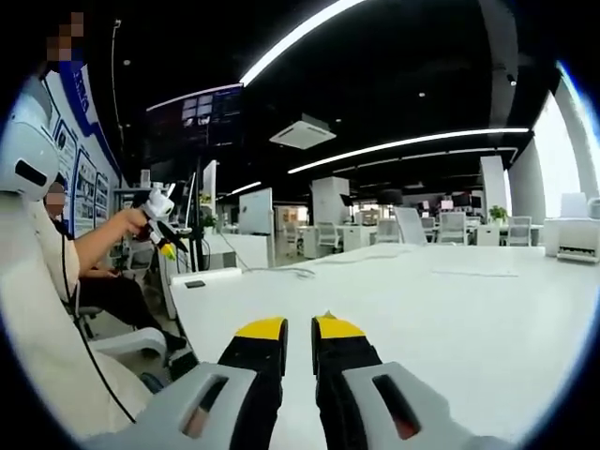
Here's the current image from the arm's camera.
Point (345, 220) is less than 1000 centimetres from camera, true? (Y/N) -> Y.
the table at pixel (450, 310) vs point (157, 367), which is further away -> point (157, 367)
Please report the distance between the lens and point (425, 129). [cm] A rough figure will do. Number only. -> 303
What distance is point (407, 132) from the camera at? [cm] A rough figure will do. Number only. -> 330
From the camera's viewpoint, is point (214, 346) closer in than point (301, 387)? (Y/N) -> N.
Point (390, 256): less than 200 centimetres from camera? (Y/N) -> Y.
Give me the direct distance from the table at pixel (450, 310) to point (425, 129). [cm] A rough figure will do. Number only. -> 417
